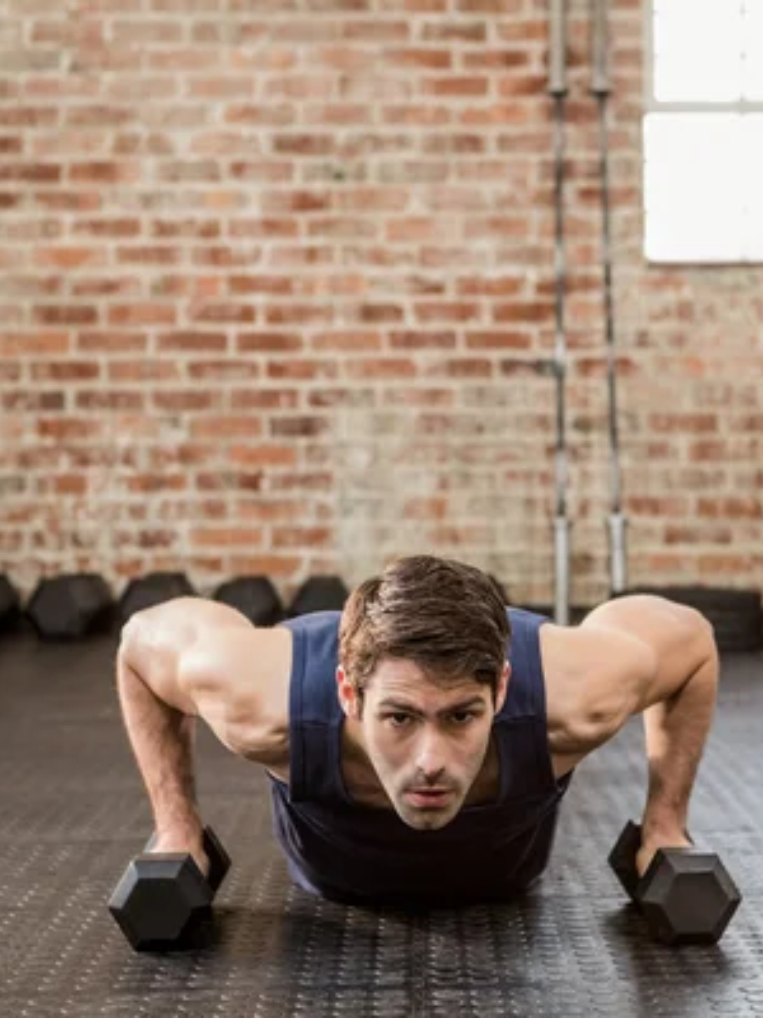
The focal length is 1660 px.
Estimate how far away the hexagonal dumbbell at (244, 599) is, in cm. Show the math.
Opposite edges: (224, 581), (282, 619)
Actual size: about 21.7 cm
Size in the image = sqrt((282 - 224)^2 + (619 - 581)^2) = 69 px
Distance from the camera = focal length * actual size / size in the image = 1660 * 21.7 / 69 = 522.1 cm
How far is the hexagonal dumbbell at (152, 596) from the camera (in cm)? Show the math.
Opposite edges: (118, 616), (193, 585)
Actual size: about 25.8 cm
Size in the image = sqrt((193 - 118)^2 + (616 - 585)^2) = 81 px
Distance from the camera = focal length * actual size / size in the image = 1660 * 25.8 / 81 = 528.7 cm
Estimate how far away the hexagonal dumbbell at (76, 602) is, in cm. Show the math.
Opposite edges: (26, 607), (114, 607)
Actual size: about 27.8 cm
Size in the image = 114 - 26 = 88 px
Distance from the camera = focal length * actual size / size in the image = 1660 * 27.8 / 88 = 524.4 cm
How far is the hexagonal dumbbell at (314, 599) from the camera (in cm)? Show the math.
Opposite edges: (289, 599), (349, 590)
Actual size: about 18.9 cm
Size in the image = sqrt((349 - 289)^2 + (599 - 590)^2) = 61 px
Distance from the camera = focal length * actual size / size in the image = 1660 * 18.9 / 61 = 514.3 cm
